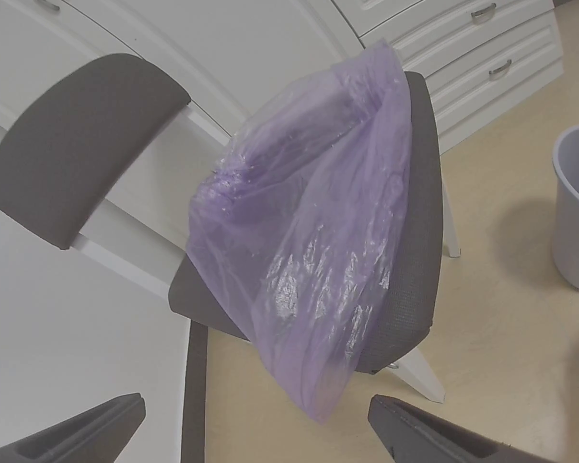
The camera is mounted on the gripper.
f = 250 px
proximity winner the spot at pixel (x=379, y=130) vs the spot at pixel (x=325, y=100) ... the spot at pixel (x=379, y=130)
nearest to cam (the spot at pixel (x=208, y=377)|the spot at pixel (x=158, y=140)) ... the spot at pixel (x=158, y=140)
which farther the spot at pixel (x=171, y=203) or the spot at pixel (x=286, y=115) ... the spot at pixel (x=171, y=203)
depth to the spot at pixel (x=31, y=241) ... 0.521 metres
line length the spot at pixel (x=325, y=100) to the spot at pixel (x=286, y=115) ... 0.063 metres
